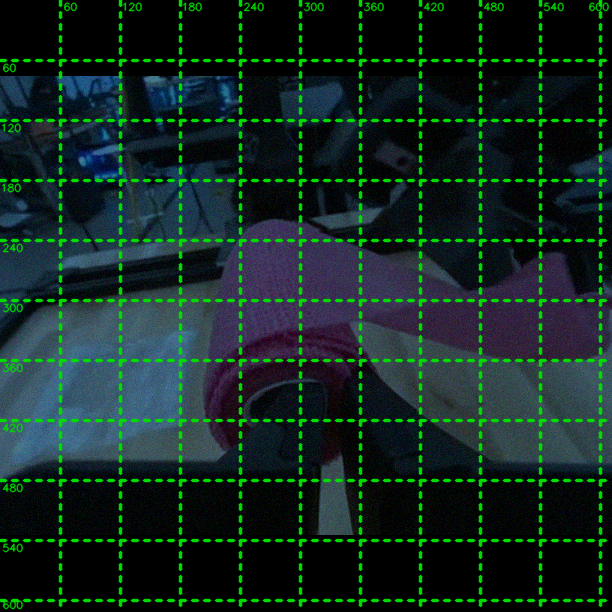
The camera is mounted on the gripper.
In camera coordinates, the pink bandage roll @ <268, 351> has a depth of 90 mm.
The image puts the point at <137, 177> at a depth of 1004 mm.
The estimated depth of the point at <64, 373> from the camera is 449 mm.
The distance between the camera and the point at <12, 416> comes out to 400 mm.
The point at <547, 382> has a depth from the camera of 349 mm.
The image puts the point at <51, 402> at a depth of 410 mm.
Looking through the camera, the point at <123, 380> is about 426 mm away.
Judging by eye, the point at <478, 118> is 228 mm from the camera.
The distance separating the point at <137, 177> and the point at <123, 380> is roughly 735 mm.
